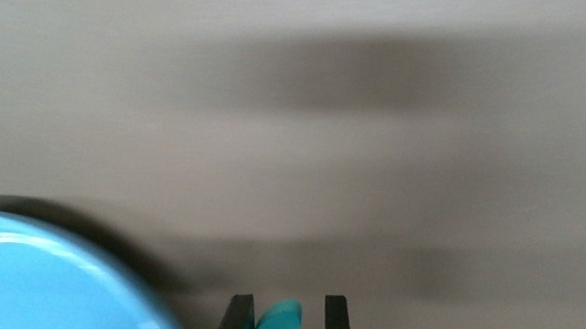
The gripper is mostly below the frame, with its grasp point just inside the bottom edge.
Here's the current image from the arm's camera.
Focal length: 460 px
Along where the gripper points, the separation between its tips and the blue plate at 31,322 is 6 cm.
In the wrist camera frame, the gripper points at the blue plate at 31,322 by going down.
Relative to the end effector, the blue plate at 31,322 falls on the left.
